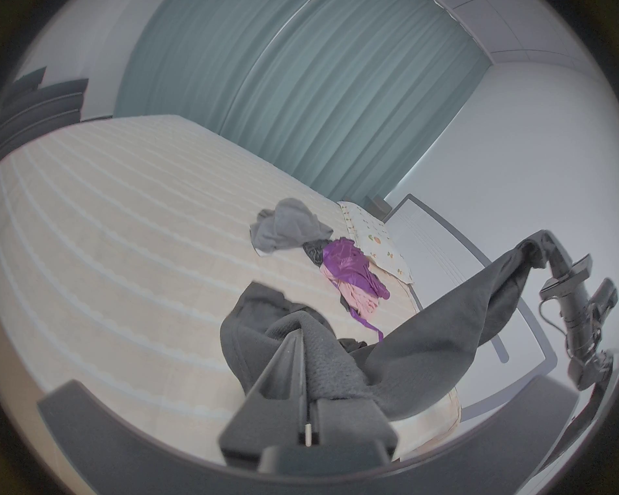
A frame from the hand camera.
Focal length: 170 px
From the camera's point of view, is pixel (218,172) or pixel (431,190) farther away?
pixel (431,190)
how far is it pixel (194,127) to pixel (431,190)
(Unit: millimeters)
1791
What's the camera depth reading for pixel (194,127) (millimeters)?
860
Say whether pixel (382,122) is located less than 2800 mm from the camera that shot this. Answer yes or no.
yes
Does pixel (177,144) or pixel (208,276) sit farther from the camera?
pixel (177,144)
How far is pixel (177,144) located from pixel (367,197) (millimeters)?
1629
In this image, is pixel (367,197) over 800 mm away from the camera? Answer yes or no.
yes
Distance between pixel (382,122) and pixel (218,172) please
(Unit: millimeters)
1397
